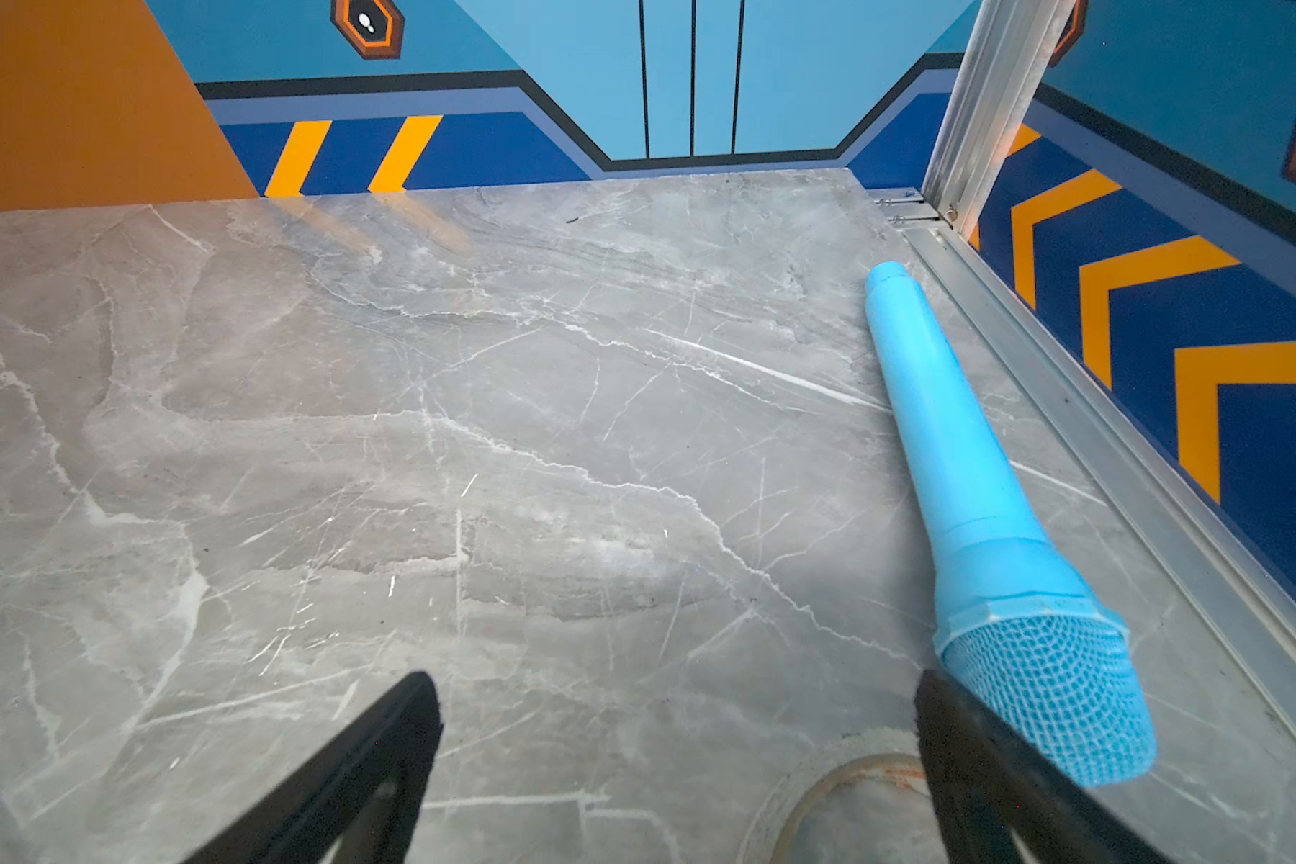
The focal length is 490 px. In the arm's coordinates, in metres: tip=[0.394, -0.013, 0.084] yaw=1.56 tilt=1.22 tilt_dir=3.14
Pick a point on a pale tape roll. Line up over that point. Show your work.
Pale tape roll: pixel (823, 764)
Where the gripper would land: (673, 770)
Gap right in the image ≈ 0.042 m
Gap up in the image ≈ -0.003 m
Image right, in the arm's axes = (cos(yaw), sin(yaw)) = (cos(1.56), sin(1.56)) = (0.011, 1.000)
Image up, in the arm's axes = (-sin(yaw), cos(yaw)) = (-1.000, 0.011)
Move = gap right · image right + gap up · image up = 0.042 · (0.011, 1.000) + (-0.003) · (-1.000, 0.011) = (0.003, 0.042) m
Target = tip + move = (0.394, -0.013) + (0.003, 0.042) = (0.397, 0.029) m
Distance to move = √(0.003² + 0.042²) = 0.042 m
Lined up before moving (within 0.02 m)? 0.042 ≥ 0.02, so no
